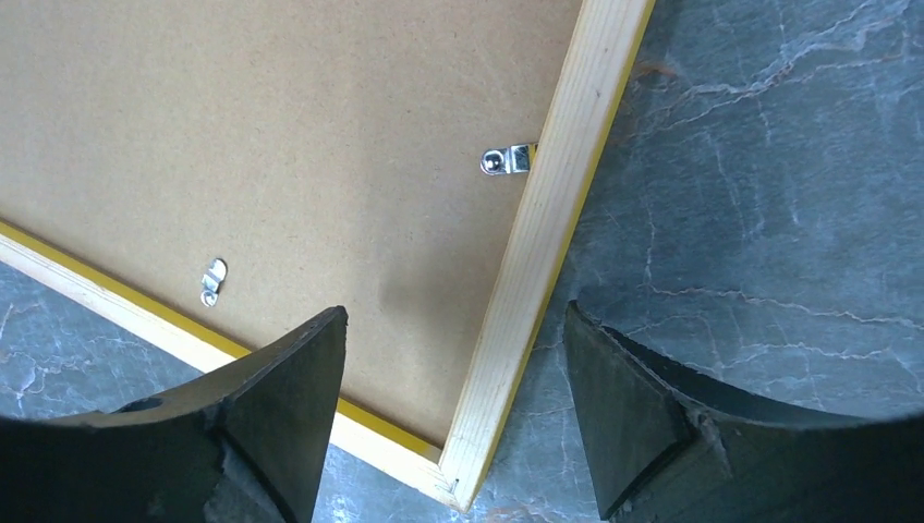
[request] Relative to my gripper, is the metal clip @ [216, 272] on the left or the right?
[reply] To line up with the metal clip @ [216, 272], the gripper must shift left.
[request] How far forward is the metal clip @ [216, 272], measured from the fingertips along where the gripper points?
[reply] Looking down the gripper's axis, the fingertips are behind the metal clip @ [216, 272] by 0.042 meters.
